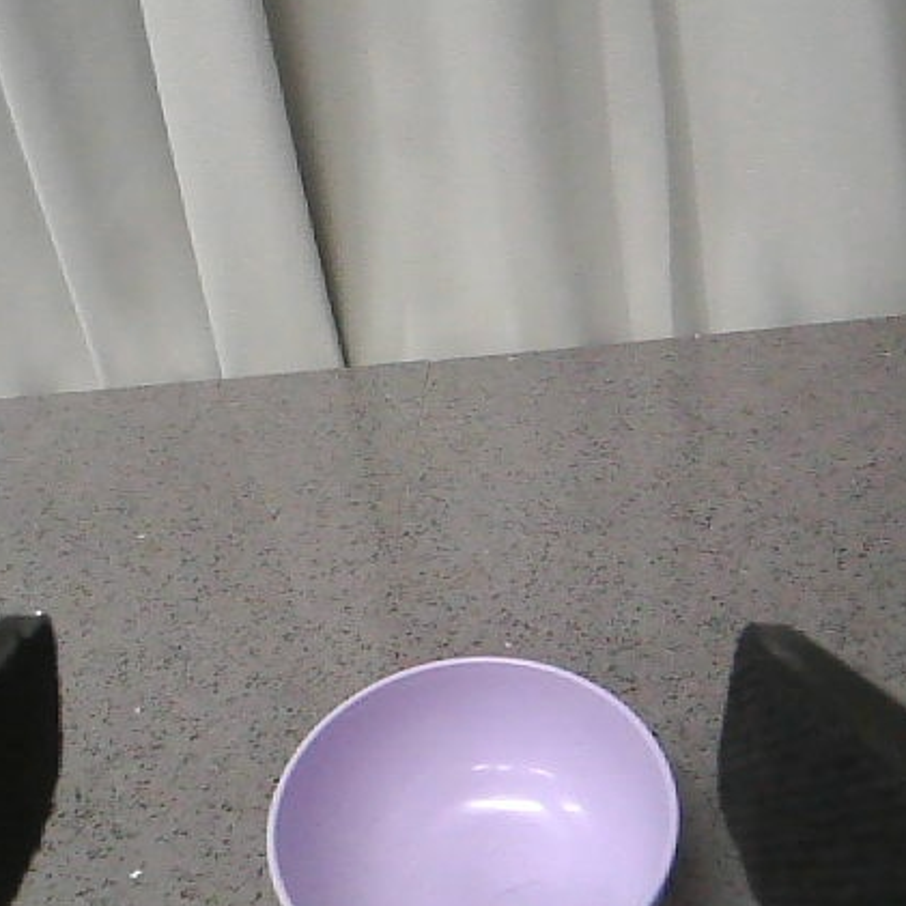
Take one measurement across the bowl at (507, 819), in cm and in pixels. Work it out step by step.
Physical size ≈ 13.0 cm
Edges: (270, 819), (676, 819)
Apparent size = 676 − 270 = 406 px
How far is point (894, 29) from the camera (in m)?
0.631
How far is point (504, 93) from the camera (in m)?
0.681
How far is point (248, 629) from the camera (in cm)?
53.8
